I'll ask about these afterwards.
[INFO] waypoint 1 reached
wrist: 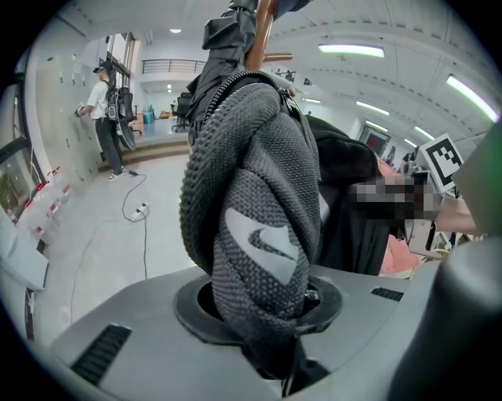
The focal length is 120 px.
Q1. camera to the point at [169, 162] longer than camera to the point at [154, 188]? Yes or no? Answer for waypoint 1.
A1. yes

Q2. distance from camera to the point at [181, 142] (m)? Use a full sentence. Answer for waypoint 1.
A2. By my estimate, the point at [181, 142] is 2.02 meters from the camera.

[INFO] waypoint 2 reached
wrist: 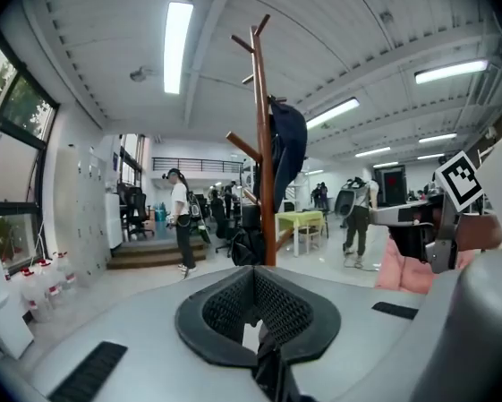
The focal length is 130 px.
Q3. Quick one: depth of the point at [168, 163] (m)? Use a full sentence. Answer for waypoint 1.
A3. Seen from the camera, the point at [168, 163] lies at a depth of 1.64 meters.

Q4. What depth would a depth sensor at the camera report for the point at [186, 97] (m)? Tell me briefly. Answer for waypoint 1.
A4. The scene depth at the point at [186, 97] is 2.28 meters.

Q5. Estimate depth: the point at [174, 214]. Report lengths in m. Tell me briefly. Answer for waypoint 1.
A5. The point at [174, 214] sits 0.96 meters from the camera.

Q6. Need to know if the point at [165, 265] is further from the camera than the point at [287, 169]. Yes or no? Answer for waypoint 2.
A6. yes

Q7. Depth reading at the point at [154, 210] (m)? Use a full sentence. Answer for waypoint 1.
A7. In camera coordinates, the point at [154, 210] has a depth of 0.92 meters.

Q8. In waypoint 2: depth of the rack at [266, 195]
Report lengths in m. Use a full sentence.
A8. The rack at [266, 195] lies at roughly 0.29 meters from the camera.

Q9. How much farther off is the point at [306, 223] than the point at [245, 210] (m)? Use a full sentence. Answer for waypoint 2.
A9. The depth gap between the point at [245, 210] and the farther point at [306, 223] is 1.97 meters.

